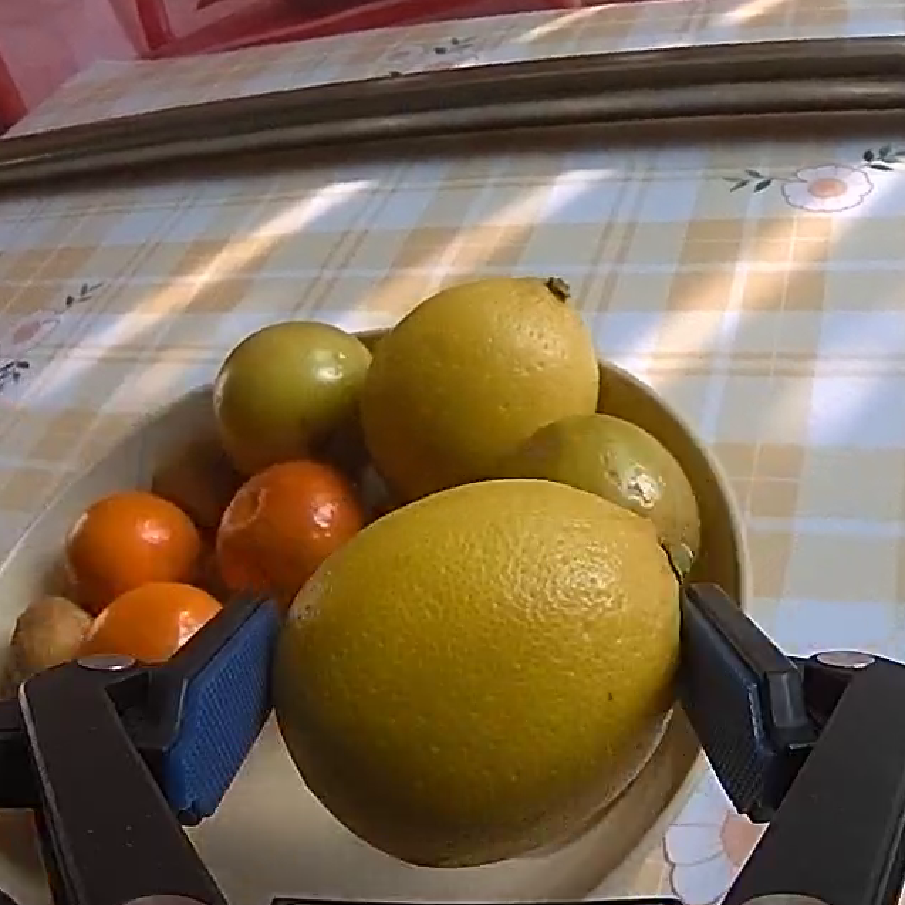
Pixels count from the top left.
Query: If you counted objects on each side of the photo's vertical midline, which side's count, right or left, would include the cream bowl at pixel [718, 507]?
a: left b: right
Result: b
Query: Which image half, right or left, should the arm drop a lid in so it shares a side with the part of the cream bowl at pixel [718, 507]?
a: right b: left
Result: a
